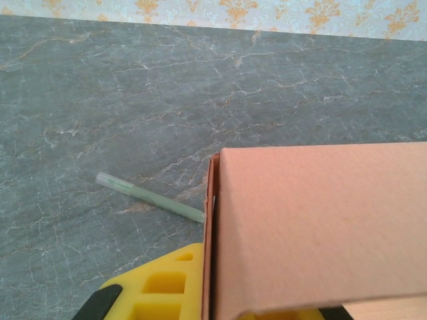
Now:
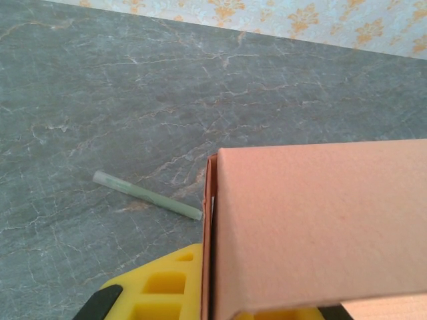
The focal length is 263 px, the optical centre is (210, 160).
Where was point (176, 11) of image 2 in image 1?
[188, 16]
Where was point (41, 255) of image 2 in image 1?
[42, 254]
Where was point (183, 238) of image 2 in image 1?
[185, 241]
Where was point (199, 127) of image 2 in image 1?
[208, 127]
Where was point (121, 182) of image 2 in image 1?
[123, 183]
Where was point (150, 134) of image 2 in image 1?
[156, 135]
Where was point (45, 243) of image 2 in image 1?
[47, 243]
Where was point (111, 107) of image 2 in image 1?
[119, 111]
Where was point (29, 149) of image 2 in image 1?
[40, 152]
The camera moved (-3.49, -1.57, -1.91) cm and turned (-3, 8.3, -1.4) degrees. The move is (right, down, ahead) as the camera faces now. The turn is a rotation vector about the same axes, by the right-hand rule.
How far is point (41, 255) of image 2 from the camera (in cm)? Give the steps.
Match in image 1: (42, 254)
Lens distortion: small
Without the rotation = (42, 254) rotated by (3, -8.3, 1.4) degrees = (-16, 243)
Parallax in x = -16 − 41 = -57 px
Pixels from centre = -16 − 210 = -226 px
Depth = (focal length × move right − pixels from centre × move ahead) ÷ parallax = (263 × (-3.49) − (-226) × (-1.91)) ÷ (-57) = (-917.87 − 431.66) ÷ (-57) = -1349.53 ÷ (-57) = 23.7 cm
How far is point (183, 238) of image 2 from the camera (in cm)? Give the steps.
Match in image 1: (185, 241)
Lens distortion: small
Without the rotation = (185, 241) rotated by (3, -8.3, 1.4) degrees = (145, 227)
Parallax in x = 145 − 183 = -38 px
Pixels from centre = 145 − 210 = -65 px
Depth = (focal length × move right − pixels from centre × move ahead) ÷ parallax = (263 × (-3.49) − (-65) × (-1.91)) ÷ (-38) = (-917.87 − 124.15) ÷ (-38) = -1042.02 ÷ (-38) = 27.4 cm
